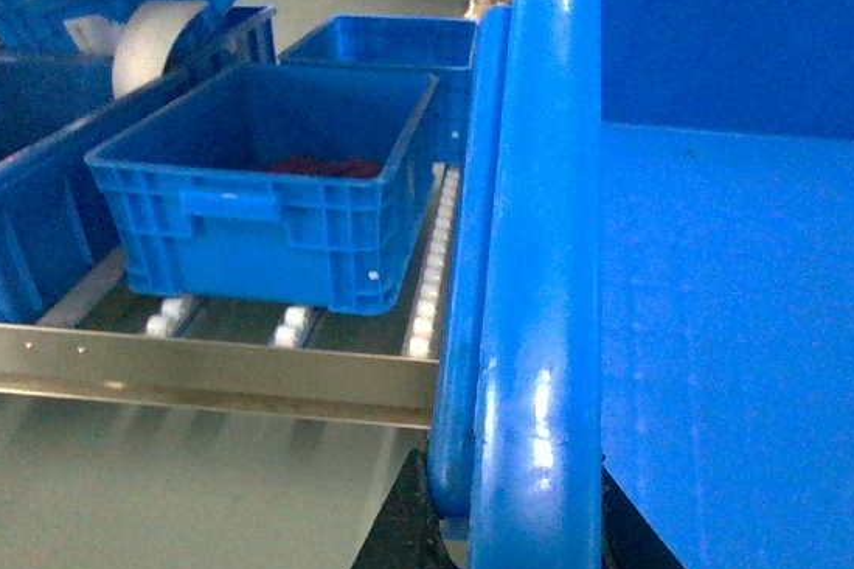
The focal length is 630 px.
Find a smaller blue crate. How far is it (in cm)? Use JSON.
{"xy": [213, 224], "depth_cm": 65.9}
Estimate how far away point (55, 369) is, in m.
0.677
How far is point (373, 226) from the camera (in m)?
0.645
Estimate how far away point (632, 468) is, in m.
0.234
